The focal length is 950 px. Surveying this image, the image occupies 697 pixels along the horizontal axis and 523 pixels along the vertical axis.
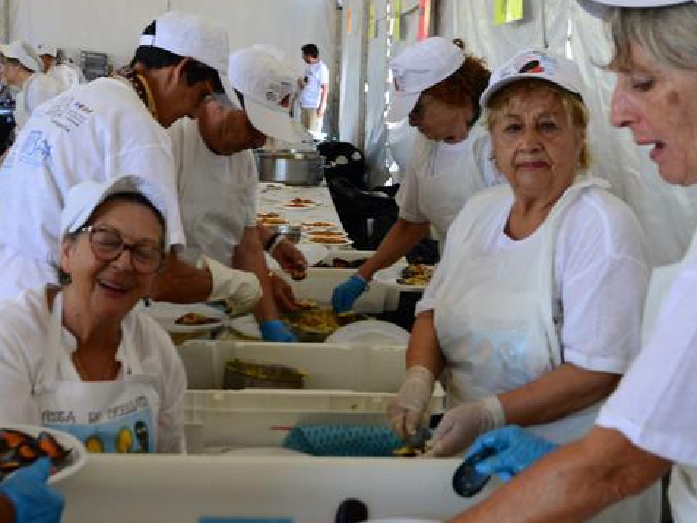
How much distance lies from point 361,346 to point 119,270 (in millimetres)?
1051

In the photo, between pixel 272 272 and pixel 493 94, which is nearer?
pixel 493 94

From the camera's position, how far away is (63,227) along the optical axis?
2.07 m

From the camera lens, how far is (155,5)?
548 inches

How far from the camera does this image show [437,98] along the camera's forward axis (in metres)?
3.71

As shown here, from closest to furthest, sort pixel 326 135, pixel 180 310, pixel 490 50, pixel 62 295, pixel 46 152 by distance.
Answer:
1. pixel 62 295
2. pixel 46 152
3. pixel 180 310
4. pixel 490 50
5. pixel 326 135

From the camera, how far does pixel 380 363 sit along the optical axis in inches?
111

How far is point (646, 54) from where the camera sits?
4.67ft

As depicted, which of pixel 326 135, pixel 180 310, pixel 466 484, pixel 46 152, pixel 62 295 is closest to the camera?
pixel 466 484

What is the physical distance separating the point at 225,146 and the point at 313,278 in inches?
33.1

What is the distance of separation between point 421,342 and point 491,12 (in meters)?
2.83

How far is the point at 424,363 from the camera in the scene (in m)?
2.35

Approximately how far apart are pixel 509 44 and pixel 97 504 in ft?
11.1

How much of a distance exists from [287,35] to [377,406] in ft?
39.4

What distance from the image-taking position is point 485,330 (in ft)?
7.35

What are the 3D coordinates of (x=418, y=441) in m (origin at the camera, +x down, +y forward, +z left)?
(0.42, 2.21, -0.16)

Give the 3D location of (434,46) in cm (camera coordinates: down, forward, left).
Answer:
(-80, 360, -32)

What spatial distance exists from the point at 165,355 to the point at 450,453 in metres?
0.68

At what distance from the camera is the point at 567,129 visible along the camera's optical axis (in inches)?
87.8

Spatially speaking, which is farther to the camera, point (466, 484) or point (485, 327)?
point (485, 327)

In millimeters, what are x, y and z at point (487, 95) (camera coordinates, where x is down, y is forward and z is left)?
(-394, 2297, -329)

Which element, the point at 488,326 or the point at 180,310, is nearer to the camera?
the point at 488,326

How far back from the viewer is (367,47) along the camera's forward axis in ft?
33.8
